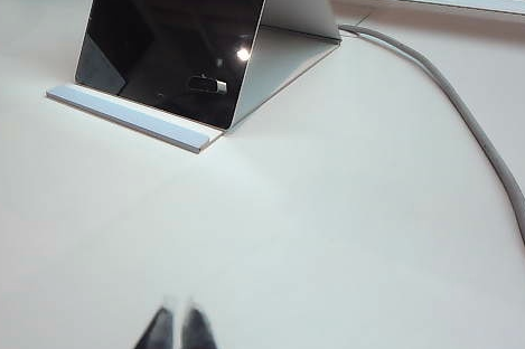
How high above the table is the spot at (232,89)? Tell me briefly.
The spot at (232,89) is 0.031 m above the table.
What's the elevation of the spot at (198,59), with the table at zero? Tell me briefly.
Measured up from the table, the spot at (198,59) is at 0.046 m.
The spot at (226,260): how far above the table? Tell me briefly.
Measured up from the table, the spot at (226,260) is at 0.000 m.
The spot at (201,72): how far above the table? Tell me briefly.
The spot at (201,72) is 0.037 m above the table.
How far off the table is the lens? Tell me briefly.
The lens's height over the table is 0.227 m.
